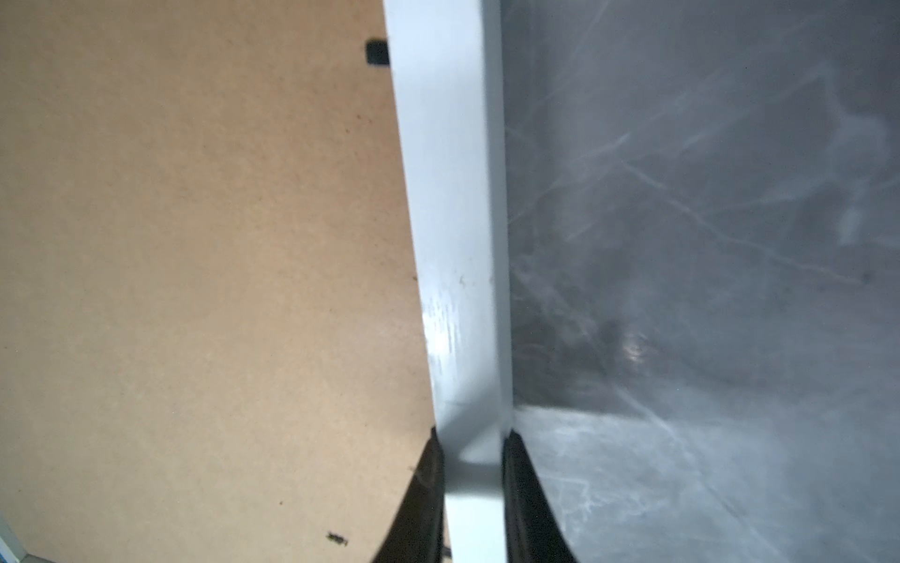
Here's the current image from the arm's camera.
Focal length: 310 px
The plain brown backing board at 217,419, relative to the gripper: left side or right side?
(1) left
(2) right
(1) left
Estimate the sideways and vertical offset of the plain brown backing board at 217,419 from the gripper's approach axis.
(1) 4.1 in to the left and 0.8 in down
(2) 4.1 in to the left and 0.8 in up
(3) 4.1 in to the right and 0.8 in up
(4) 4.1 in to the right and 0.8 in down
(1) 4.1 in to the left and 0.8 in down
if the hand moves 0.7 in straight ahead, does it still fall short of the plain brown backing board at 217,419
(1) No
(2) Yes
(2) Yes
